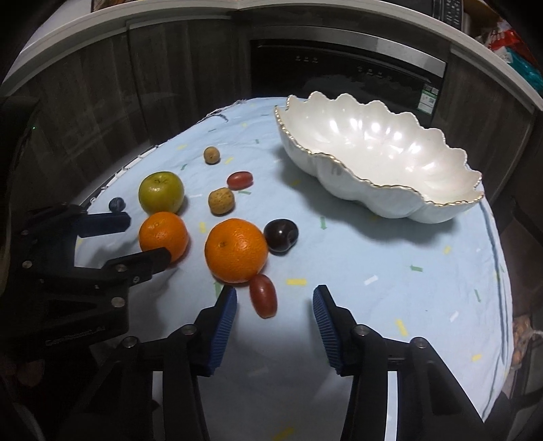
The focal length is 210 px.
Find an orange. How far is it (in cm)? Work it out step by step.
Pixel: (236, 247)
Edge pixels: (221, 279), (249, 222)
Apparent size = √((249 - 221)² + (279 - 222)²) = 64 px
Actual size ≈ 4.4 cm
Depth = focal length × actual size / apparent size = 210 × 4.4 / 64 = 14.4 cm
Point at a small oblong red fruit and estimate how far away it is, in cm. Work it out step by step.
Pixel: (261, 287)
Edge pixels: (259, 274), (267, 318)
Apparent size = √((267 - 259)² + (318 - 274)²) = 45 px
Actual size ≈ 3.1 cm
Depth = focal length × actual size / apparent size = 210 × 3.1 / 45 = 14.5 cm
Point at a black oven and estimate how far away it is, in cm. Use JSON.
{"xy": [293, 60], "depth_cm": 46.3}
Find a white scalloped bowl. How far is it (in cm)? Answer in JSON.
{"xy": [370, 155], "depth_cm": 27.6}
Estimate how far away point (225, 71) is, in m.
0.508
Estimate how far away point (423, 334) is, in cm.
12.2
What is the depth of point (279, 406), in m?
0.099
